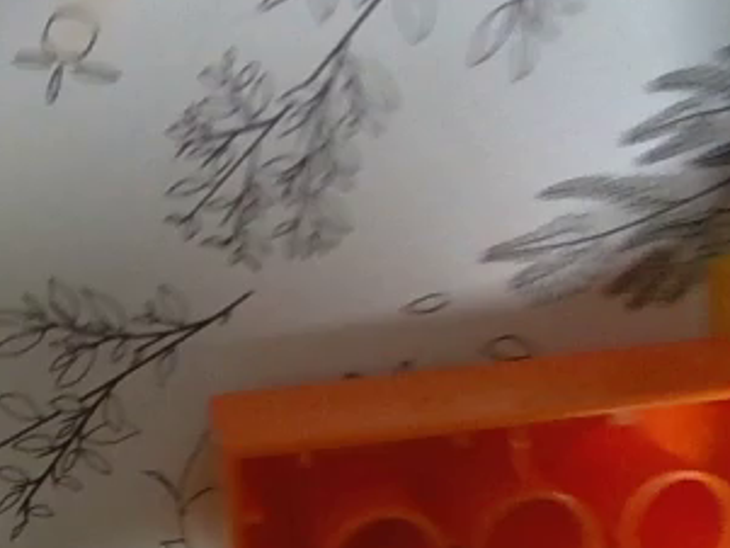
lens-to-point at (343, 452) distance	4.1 in
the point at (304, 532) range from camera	4.0 in
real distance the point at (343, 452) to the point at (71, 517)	1.4 in
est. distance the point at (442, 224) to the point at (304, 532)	1.6 in
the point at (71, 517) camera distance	4.3 in
